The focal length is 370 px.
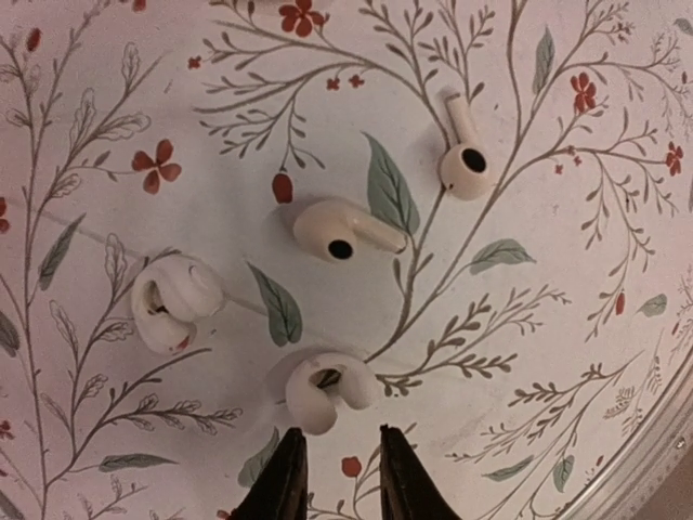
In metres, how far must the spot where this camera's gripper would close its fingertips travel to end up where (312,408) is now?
0.018

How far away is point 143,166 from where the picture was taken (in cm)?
8.9

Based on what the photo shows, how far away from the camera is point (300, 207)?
10.0 centimetres

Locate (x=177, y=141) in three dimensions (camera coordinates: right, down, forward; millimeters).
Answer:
(-45, -31, 90)

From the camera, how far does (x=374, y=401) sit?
0.115m

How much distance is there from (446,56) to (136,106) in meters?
0.091

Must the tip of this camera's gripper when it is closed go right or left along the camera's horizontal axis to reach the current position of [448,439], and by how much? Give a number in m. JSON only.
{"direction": "right", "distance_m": 0.040}

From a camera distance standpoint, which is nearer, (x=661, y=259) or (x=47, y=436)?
(x=47, y=436)

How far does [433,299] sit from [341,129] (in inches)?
2.28

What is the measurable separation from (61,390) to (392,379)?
4.54 inches

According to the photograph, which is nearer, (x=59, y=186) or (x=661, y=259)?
(x=59, y=186)

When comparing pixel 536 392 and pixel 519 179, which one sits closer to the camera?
pixel 519 179

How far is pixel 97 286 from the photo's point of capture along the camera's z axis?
0.093 m

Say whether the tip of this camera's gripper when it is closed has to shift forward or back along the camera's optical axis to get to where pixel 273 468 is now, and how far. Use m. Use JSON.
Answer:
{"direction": "back", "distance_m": 0.022}

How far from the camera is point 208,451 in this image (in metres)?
0.110

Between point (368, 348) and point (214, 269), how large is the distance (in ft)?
0.170

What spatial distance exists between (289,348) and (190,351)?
0.100 feet

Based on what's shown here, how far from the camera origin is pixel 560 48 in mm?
104

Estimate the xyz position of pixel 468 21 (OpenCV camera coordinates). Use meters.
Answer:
(0.040, -0.074, 0.097)

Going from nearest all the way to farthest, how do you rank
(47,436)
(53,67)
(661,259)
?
(53,67)
(47,436)
(661,259)

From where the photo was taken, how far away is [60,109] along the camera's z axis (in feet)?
0.264

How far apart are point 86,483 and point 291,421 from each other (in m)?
0.095

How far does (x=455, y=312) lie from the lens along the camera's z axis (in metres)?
0.115

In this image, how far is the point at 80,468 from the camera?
4.04 inches

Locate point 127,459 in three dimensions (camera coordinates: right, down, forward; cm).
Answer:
(-7.9, 7.5, 10.5)

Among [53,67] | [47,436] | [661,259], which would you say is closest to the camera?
[53,67]

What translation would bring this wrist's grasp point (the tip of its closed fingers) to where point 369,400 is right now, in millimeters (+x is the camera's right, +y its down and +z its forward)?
(8, -5, 20)
